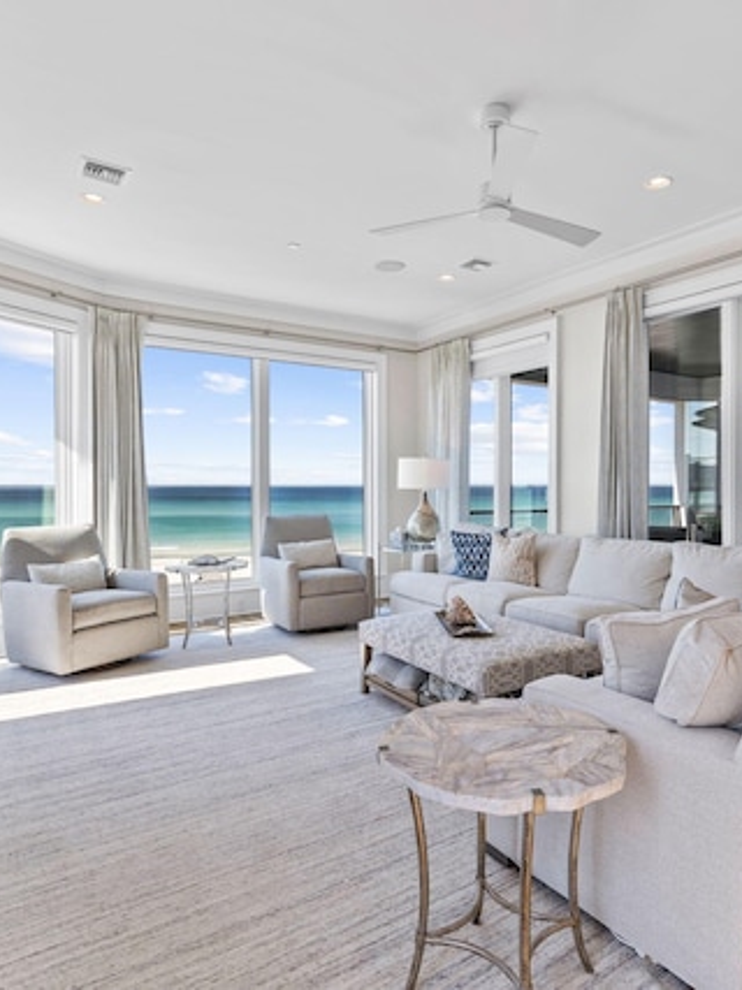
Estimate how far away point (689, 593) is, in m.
2.86
